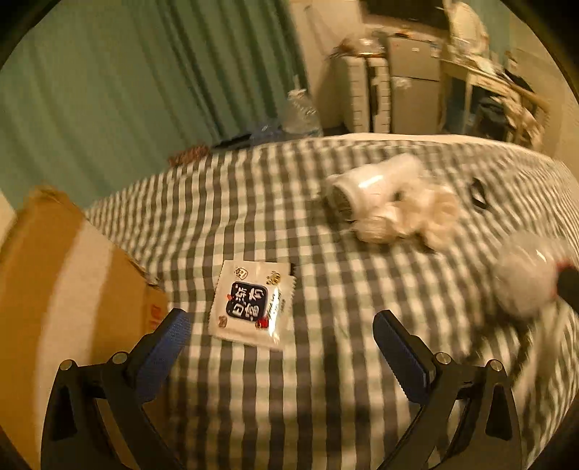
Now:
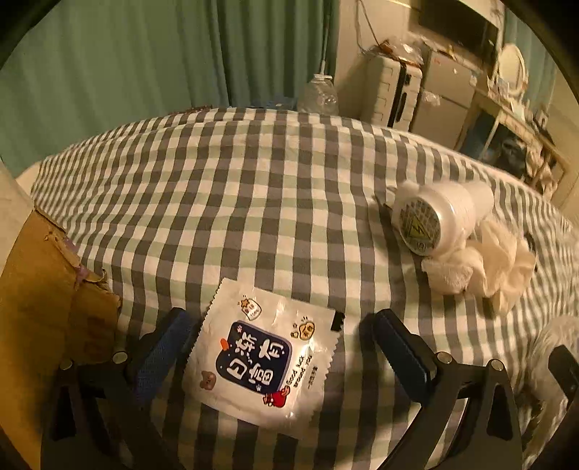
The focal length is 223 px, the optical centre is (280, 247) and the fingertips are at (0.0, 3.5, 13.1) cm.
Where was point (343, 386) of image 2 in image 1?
[305, 312]
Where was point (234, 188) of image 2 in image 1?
[226, 211]
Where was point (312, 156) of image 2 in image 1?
[271, 177]
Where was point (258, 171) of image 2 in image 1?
[239, 196]
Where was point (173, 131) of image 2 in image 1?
[179, 181]
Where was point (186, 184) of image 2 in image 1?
[196, 215]
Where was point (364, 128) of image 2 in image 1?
[307, 146]
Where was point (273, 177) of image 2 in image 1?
[249, 199]
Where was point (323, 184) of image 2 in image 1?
[280, 194]
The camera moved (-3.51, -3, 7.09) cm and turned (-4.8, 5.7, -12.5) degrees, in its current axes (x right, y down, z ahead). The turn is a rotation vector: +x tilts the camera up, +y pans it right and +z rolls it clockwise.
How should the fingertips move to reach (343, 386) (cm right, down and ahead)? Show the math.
Same point in image 1: (305, 312)
Lens distortion: too large to triangulate
Depth ≈ 8.4 cm
Right of the camera ≈ 2.8 cm
Down from the camera ≈ 6.4 cm
Offset = (right, down, depth) - fingertips = (2.8, 6.4, 8.4) - (0.0, 3.5, 13.1) = (2.8, 2.9, -4.7) cm
If I closed now, would that point be between the fingertips? no
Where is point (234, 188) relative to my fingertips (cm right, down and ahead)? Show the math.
Same point in image 1: (226, 211)
Lens distortion: small
Without the rotation = (226, 211) rotated by (4.8, -5.7, 12.5) degrees = (212, 176)
Disparity in x = 212 - 234 = -22 px
Pixels from centre = 212 - 280 = -68 px
Depth = (focal length × move right - pixels from centre × move ahead) / disparity = (223 × (-3.51) - (-68) × 7.09) / (-22) = (-782.73 - (-482.12)) / (-22) = -300.61 / (-22) = 13.7 cm
Right of the camera ≈ -3.0 cm
Down from the camera ≈ -3.7 cm
Offset = (right, down, depth) - fingertips = (-3.0, -3.7, 13.7) - (0.0, 3.5, 13.1) = (-3.0, -7.2, 0.6) cm
If I closed now, would that point be between the fingertips? no
